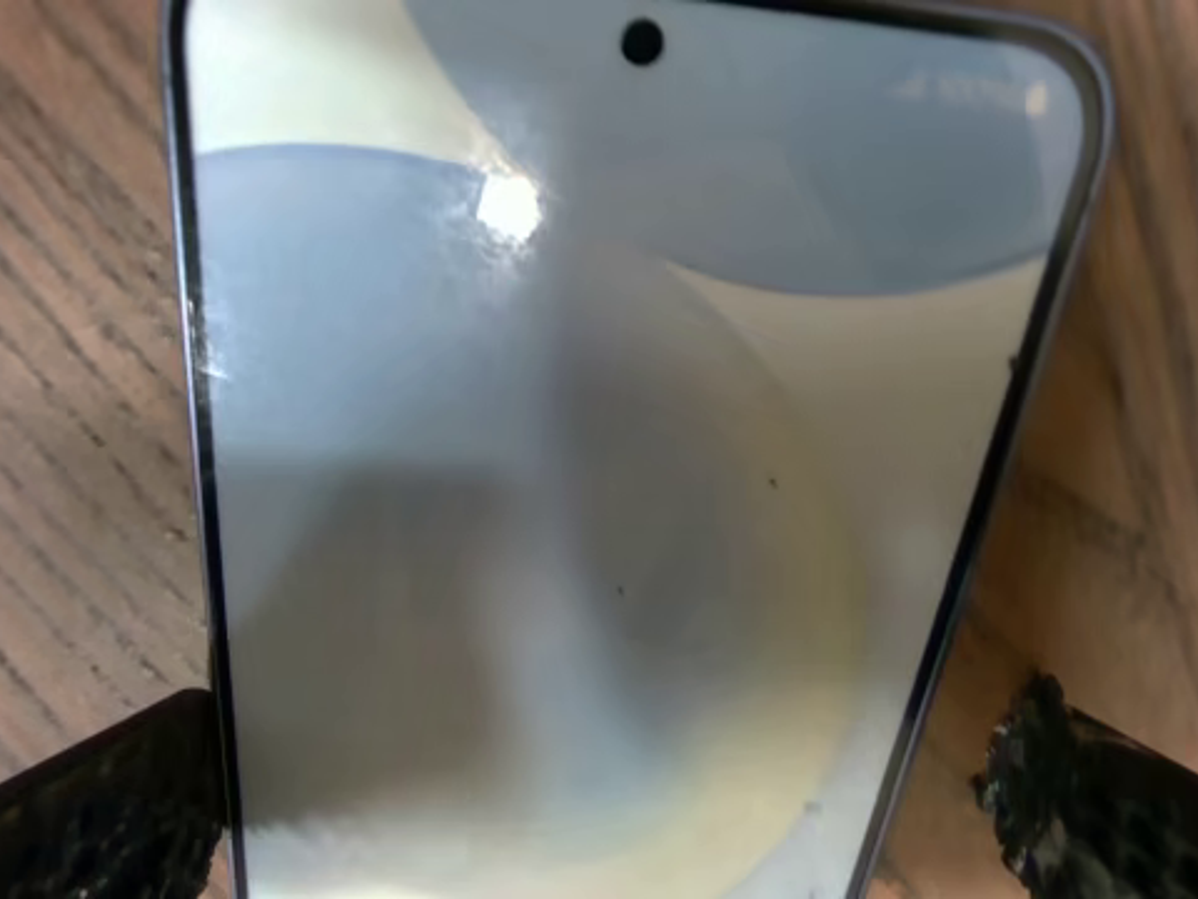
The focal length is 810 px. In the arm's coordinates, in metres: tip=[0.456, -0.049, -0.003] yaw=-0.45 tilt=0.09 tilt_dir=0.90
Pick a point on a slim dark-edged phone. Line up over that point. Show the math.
Slim dark-edged phone: at (575, 500)
Spot straight below the gripper: (620, 737)
Gap right in the picture ≈ -0.005 m
Gap up in the picture ≈ 0.030 m
Picture right, in the arm's axes = (cos(yaw), sin(yaw)) = (cos(-0.45), sin(-0.45)) = (0.900, -0.435)
Picture up, in the arm's axes = (-sin(yaw), cos(yaw)) = (0.435, 0.900)
Move = gap right × picture right + gap up × picture up = -0.005 × (0.900, -0.435) + 0.030 × (0.435, 0.900) = (0.009, 0.029) m
Goal = tip + move = (0.456, -0.049) + (0.009, 0.029) = (0.465, -0.020) m
Distance to move = √(0.009² + 0.029²) = 0.030 m
Lined up before the move (within 0.02 m)? 0.030 ≥ 0.02, so no
